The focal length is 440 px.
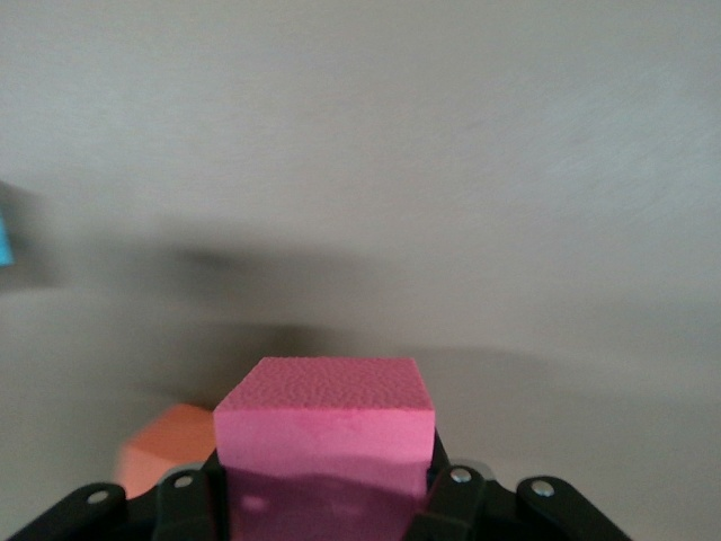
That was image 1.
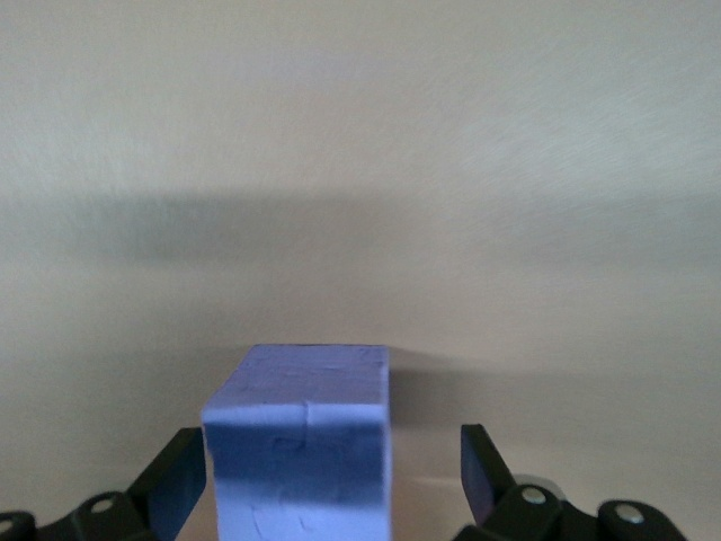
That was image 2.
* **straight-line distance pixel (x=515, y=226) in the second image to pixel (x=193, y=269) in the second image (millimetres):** 141
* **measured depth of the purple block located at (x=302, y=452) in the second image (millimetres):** 136
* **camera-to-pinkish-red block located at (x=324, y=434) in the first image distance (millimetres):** 113
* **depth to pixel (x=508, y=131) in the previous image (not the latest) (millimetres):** 245
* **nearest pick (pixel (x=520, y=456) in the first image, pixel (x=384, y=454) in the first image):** pixel (x=384, y=454) in the first image
